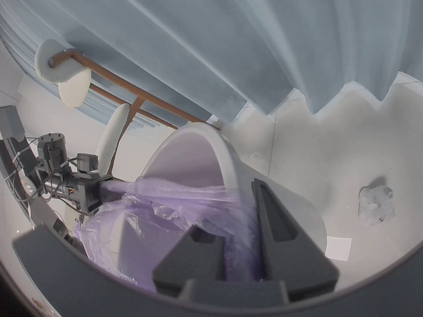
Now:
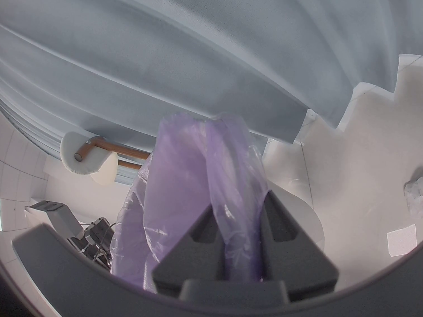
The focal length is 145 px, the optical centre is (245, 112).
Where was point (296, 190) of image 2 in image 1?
[256, 161]
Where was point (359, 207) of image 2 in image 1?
[311, 196]
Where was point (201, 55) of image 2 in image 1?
out of view
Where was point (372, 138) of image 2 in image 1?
[345, 136]
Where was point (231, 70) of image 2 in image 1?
[233, 15]
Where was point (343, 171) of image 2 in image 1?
[307, 157]
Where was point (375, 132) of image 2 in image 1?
[350, 131]
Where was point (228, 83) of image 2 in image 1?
[225, 25]
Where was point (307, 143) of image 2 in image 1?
[280, 120]
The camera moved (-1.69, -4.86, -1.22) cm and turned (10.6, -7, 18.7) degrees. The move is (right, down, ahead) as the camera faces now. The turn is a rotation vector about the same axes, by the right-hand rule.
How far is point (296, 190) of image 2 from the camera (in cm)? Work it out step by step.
Same point in image 1: (256, 161)
Lens distortion: too large to triangulate
Estimated depth ≈ 48.0 cm
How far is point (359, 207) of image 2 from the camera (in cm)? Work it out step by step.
Same point in image 1: (311, 196)
Lens distortion: too large to triangulate
Estimated depth ≈ 29.3 cm
